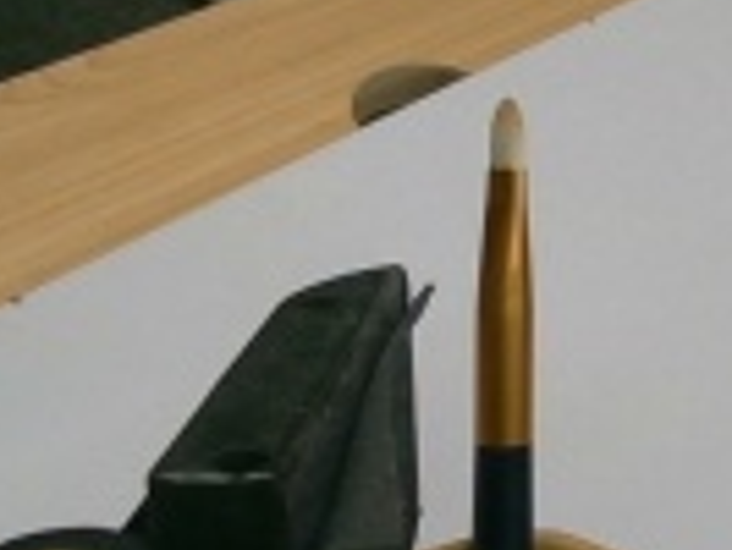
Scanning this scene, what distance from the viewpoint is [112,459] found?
264 mm

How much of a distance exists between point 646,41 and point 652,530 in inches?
7.44

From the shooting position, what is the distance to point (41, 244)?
1.107 ft

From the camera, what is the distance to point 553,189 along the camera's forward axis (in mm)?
330

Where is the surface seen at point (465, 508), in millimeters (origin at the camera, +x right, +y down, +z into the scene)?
(22, 50, 255)

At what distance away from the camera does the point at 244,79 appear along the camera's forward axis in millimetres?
392

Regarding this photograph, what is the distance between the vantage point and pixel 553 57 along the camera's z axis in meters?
0.374

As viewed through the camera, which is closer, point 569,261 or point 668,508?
point 668,508

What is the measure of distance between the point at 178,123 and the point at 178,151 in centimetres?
1.3

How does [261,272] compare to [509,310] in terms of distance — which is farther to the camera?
[261,272]

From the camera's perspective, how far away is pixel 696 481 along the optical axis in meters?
0.262

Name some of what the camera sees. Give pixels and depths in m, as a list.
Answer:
- paintbrush (503, 365): 0.148 m

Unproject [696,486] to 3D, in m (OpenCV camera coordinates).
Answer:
(0.074, 0.048, 0.260)

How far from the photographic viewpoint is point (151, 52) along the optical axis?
0.402 meters

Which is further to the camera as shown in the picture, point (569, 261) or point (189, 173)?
point (189, 173)

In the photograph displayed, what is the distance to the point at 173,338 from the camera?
0.288 metres

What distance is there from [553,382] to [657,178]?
86 mm
